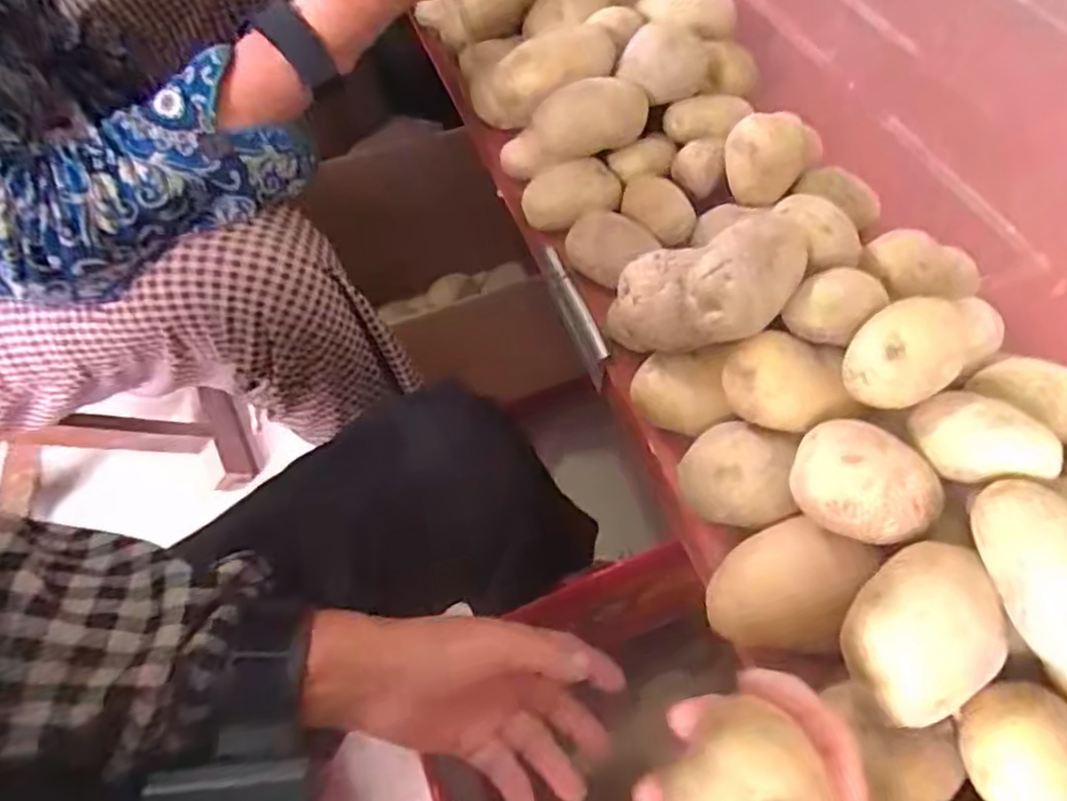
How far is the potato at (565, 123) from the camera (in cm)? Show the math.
Edges: (501, 154), (649, 104)
Actual size ≈ 11.5 cm
Apparent size = √((649 - 501)² + (154 - 104)²) = 156 px
Focal length ≈ 690 px
Depth = focal length × actual size / apparent size = 690 × 11.5 / 156 = 50.9 cm
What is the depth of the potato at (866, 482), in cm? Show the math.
Edges: (788, 482), (942, 483)
Actual size ≈ 7.1 cm
Apparent size = √((942 - 788)² + (483 - 482)²) = 154 px
Depth = focal length × actual size / apparent size = 690 × 7.1 / 154 = 31.8 cm
